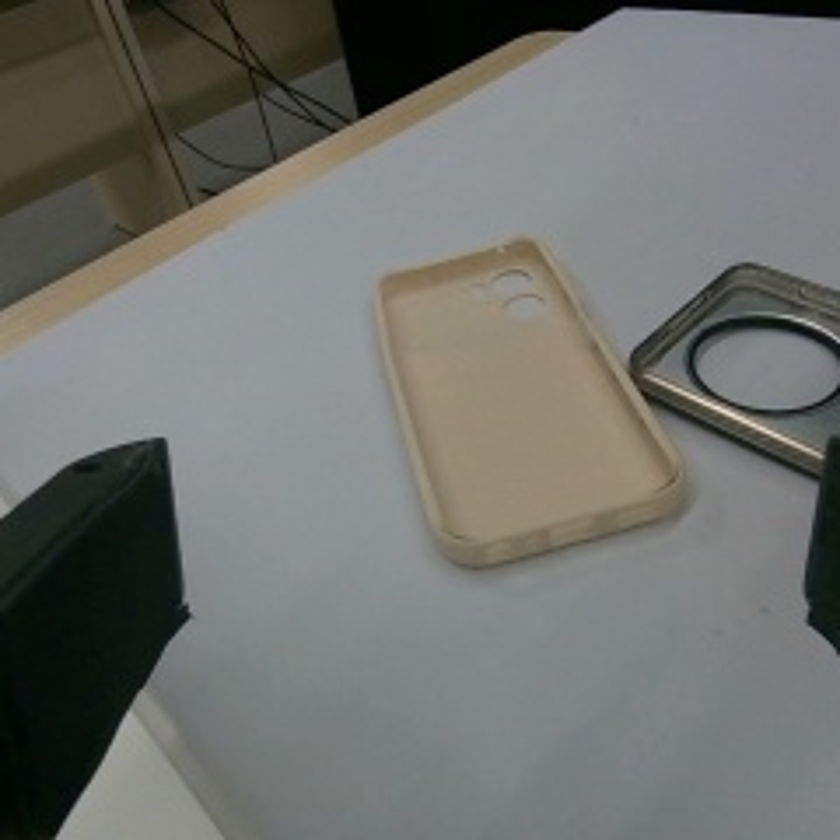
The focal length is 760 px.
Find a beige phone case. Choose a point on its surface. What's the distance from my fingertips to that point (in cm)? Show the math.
Where the fingertips would meet: at (497, 470), depth: about 11.4 cm
Beige phone case: at (544, 460), depth: about 26.0 cm
Forward = object depth - fingertip depth = 26.0 - 11.4 = 14.6 cm
Right of the fingertips: about 2.8 cm
Down from the fingertips: about 0.6 cm
Straight-line distance = sqrt(forward^2 + right^2 + down^2) = sqrt(14.6^2 + 2.8^2 + 0.6^2) = 14.9 cm
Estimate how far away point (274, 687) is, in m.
0.213
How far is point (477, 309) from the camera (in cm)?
33.3
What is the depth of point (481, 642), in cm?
21.2
